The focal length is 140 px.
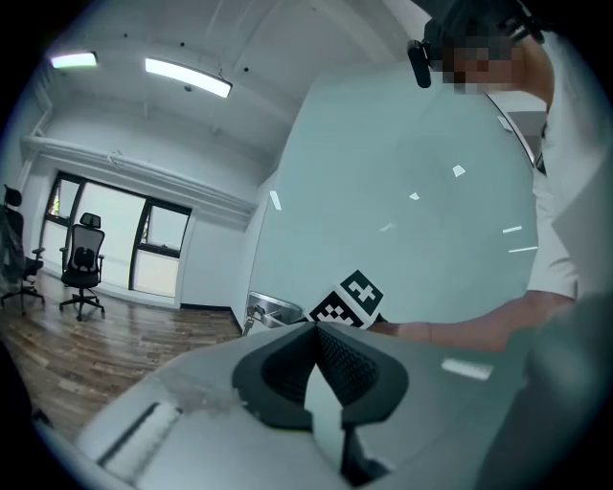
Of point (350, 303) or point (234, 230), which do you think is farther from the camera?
point (234, 230)

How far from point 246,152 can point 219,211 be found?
1244 mm

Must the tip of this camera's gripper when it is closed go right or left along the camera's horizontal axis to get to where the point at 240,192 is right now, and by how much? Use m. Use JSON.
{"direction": "left", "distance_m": 1.208}

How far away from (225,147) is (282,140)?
1.02m

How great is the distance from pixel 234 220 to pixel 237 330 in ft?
5.90

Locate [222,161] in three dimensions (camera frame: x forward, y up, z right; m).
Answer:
(2.066, 1.490, -1.487)

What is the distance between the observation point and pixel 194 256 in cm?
195.6

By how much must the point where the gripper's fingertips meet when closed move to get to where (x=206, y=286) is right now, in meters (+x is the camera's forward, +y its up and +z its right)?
(1.949, -0.600, -1.701)

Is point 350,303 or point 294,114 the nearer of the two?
point 350,303

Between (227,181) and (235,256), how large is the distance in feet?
4.36

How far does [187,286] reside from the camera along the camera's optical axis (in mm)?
1854

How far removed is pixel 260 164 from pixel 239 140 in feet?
1.94

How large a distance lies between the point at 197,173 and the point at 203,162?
0.757 ft

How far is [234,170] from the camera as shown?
2.22 metres

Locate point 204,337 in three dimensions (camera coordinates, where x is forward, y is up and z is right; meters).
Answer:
(1.353, -1.090, -1.258)

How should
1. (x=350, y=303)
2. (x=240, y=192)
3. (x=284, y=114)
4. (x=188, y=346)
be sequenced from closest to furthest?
(x=350, y=303), (x=188, y=346), (x=284, y=114), (x=240, y=192)

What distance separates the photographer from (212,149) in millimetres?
1919

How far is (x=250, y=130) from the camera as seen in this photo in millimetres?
1939

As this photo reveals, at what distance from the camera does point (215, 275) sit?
216.2cm

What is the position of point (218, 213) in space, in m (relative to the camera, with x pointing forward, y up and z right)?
(2.199, 0.569, -1.530)

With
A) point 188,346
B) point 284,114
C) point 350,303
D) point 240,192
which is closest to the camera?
point 350,303

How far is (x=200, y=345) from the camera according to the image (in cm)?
119.2

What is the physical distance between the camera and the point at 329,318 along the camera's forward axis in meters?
0.16

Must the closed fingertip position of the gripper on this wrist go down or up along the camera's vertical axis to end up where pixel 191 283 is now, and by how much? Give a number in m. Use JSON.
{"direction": "down", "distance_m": 0.529}

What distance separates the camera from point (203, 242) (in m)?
2.05

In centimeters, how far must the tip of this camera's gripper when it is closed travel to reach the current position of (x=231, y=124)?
295.8
